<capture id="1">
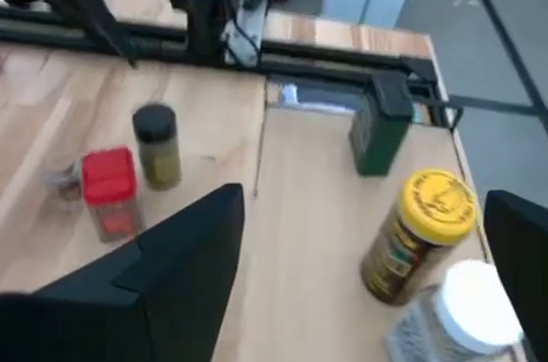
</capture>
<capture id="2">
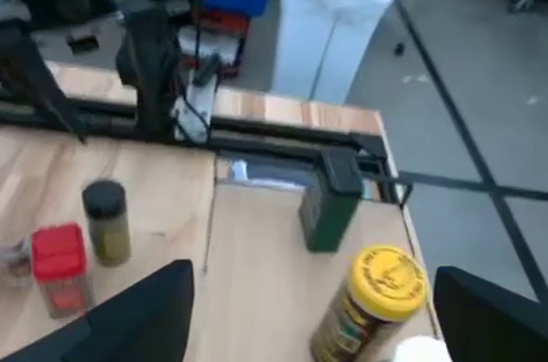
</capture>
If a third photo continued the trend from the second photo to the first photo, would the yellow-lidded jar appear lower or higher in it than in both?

higher

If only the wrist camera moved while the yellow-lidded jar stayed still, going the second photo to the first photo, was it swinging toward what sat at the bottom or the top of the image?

the bottom

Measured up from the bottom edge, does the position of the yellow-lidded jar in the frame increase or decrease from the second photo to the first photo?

increase

